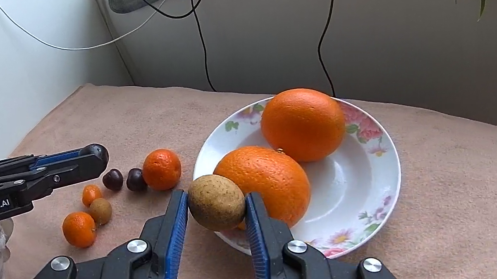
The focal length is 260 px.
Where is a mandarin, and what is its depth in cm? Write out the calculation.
Pixel: (162, 169)
Endpoints: (161, 148), (161, 190)
Size in pixels = 190 - 148 = 42 px
Real size ≈ 4.2 cm
Distance = focal length * real size / size in pixels = 260 * 4.2 / 42 = 26.0 cm
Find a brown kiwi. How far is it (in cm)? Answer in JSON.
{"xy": [217, 208], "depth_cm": 11.2}
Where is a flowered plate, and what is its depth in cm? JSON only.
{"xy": [373, 187], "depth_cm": 17.5}
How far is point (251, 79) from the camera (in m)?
0.488
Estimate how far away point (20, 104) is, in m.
0.400
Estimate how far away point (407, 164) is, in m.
0.195
